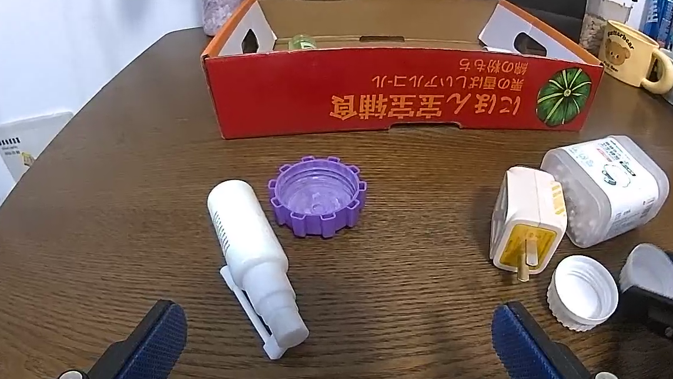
Question: If the bear mug were moved to the other side of the purple cap at (317, 196), which way would it travel in the picture, left or right?
A: right
B: left
Answer: B

Question: If the photo were cut vertically halfway between the bear mug and the purple cap at (317, 196), would the bear mug be on the right or left piece?
A: right
B: left
Answer: A

Question: With a depth crop keeping only points farther than some threshold, which of the bear mug or the purple cap at (317, 196) could be kept while the other is removed?
A: the bear mug
B: the purple cap
Answer: A

Question: Tearing strips off a print of this image starting at its top, which of the bear mug or the white spray bottle at (255, 256) is torn away first?
A: the white spray bottle
B: the bear mug
Answer: B

Question: Suppose you list the objects from nearest to farthest relative to the camera. Is the white spray bottle at (255, 256) listed later than the bear mug?
A: no
B: yes
Answer: A

